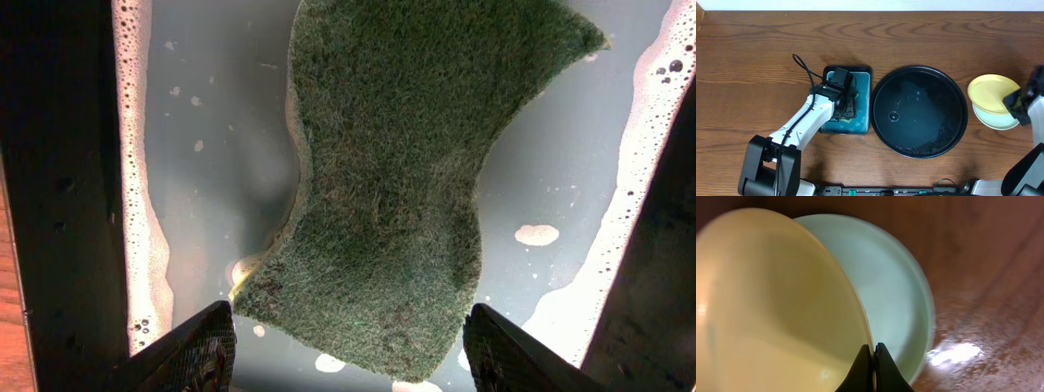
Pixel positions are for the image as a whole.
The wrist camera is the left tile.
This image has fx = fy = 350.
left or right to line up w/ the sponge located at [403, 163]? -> right
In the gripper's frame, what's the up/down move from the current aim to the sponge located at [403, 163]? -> up by 4 centimeters
